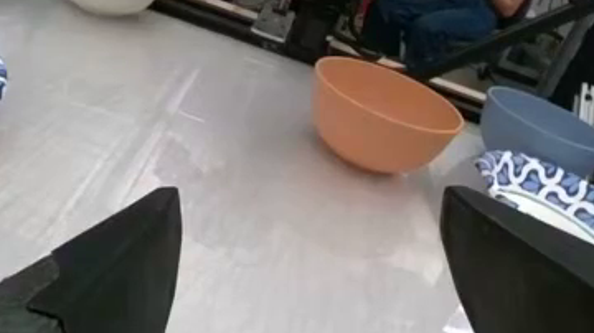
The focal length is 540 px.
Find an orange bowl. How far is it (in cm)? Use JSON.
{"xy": [386, 122], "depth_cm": 47.1}
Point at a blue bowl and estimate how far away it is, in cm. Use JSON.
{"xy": [530, 129], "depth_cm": 57.8}
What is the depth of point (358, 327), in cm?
33.2
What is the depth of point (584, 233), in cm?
53.0
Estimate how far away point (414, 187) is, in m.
0.54
